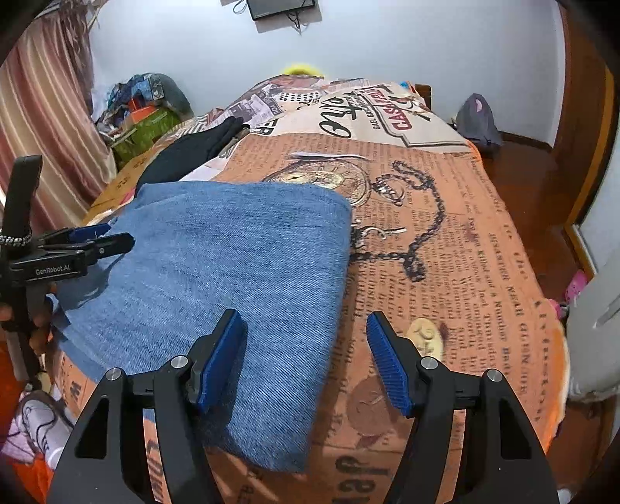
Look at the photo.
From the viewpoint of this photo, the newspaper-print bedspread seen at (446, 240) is 21.6cm away.
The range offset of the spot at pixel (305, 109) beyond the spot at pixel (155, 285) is 28.1cm.
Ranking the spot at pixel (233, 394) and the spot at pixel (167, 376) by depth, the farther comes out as the spot at pixel (233, 394).
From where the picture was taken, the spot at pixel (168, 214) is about 18.6cm away.
